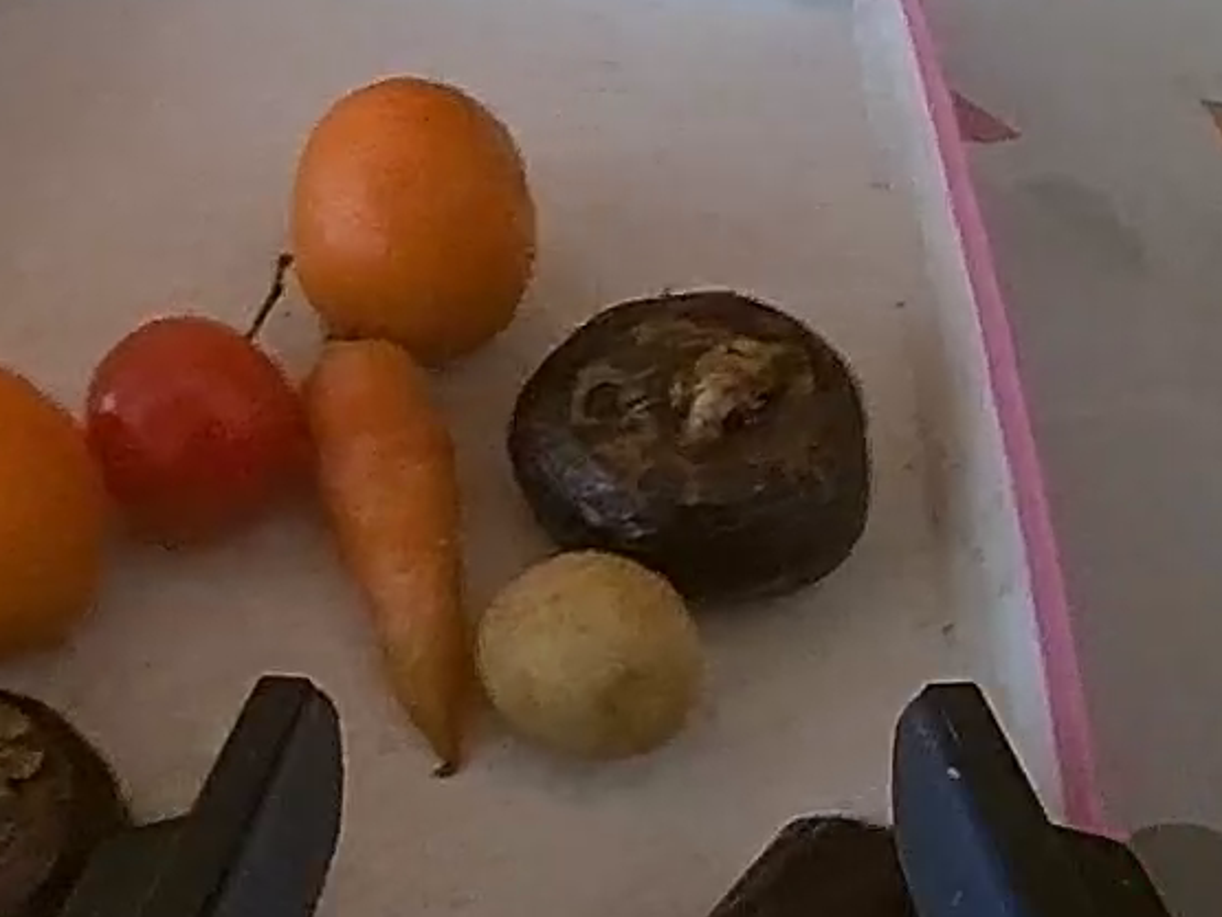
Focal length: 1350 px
Input: To push the small round tan fruit at column 592, row 660 away from the red tomato at column 187, row 412, should I put my hand on the right or left side of the small round tan fruit at column 592, row 660, as seen from the camera?
Output: left
Input: If you read the photo like a line of English text, does the red tomato at column 187, row 412 come after or before the middle?
Output: before
Input: Would the red tomato at column 187, row 412 have a smaller row number than the small round tan fruit at column 592, row 660 in an image array where row 0 is the top?
Output: yes
